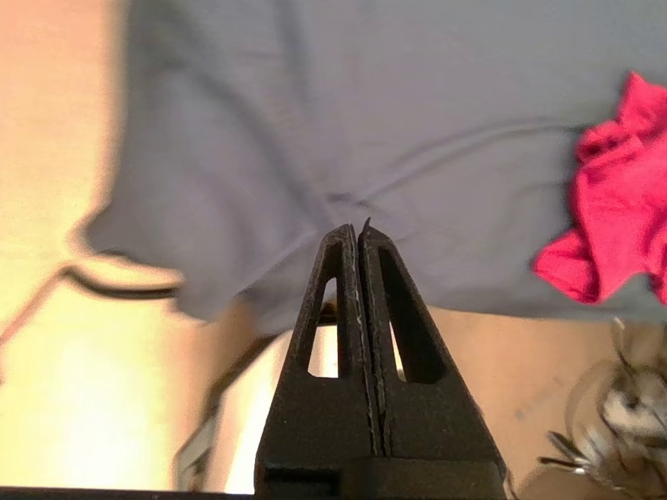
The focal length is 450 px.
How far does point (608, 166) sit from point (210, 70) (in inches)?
16.39

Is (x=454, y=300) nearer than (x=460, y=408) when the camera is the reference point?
No

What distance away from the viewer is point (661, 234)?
0.511 m

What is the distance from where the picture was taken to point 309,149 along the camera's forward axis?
1.267 feet

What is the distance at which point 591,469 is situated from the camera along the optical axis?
1.171 metres

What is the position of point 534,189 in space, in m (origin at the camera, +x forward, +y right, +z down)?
(0.472, 0.206, -0.062)

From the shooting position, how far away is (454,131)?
1.434 ft

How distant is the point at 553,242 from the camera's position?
494 millimetres

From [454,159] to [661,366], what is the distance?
1.235 metres

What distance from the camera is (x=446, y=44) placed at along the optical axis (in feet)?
1.438

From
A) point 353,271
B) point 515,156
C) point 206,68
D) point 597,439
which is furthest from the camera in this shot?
point 597,439

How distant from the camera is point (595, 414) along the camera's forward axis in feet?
3.895

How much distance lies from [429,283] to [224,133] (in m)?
0.245

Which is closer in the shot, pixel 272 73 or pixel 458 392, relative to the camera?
pixel 458 392

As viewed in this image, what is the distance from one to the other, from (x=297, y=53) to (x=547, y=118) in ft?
0.885

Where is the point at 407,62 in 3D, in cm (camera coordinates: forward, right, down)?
(42.1, 6.8, -17.3)

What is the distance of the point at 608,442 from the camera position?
3.899 feet

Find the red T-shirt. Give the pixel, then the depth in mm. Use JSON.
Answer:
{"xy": [655, 191], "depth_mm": 506}
